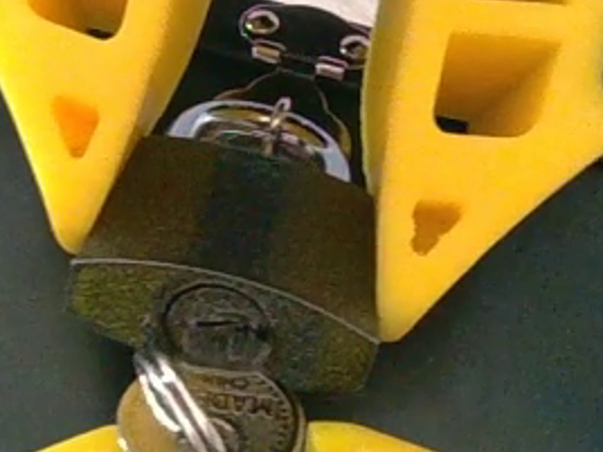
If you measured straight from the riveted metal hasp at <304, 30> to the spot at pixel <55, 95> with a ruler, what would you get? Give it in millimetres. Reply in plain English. About 75 millimeters apart.
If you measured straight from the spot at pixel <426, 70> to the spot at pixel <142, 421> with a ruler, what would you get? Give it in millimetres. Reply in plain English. About 44 millimeters apart.
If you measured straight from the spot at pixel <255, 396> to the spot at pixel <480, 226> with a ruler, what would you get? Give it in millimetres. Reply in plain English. About 28 millimeters apart.
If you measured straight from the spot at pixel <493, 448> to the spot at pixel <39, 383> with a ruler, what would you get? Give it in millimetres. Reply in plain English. About 62 millimeters apart.
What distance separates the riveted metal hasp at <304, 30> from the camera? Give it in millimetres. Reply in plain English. Depth: 154 millimeters.
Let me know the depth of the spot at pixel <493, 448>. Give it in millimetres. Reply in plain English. Its depth is about 127 millimeters.
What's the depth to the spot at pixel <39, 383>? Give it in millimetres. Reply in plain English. It's roughly 117 millimeters from the lens.
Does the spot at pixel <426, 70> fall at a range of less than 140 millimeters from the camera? yes
